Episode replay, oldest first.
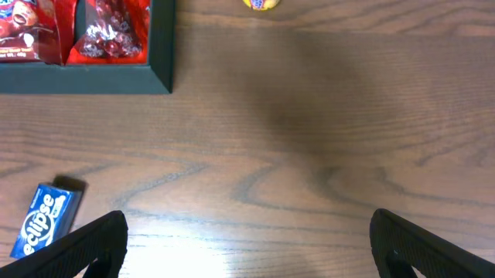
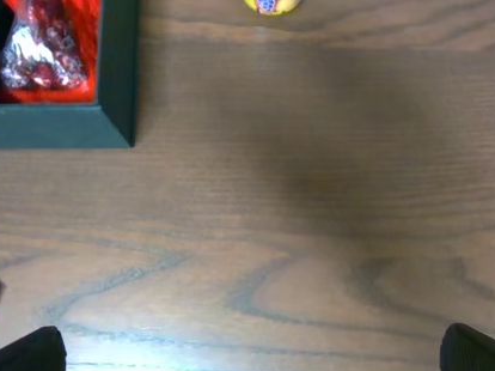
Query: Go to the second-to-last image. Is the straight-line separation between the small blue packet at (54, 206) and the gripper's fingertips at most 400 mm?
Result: yes
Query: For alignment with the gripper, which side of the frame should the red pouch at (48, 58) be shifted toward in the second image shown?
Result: right
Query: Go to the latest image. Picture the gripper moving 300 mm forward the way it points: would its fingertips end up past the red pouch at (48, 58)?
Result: yes
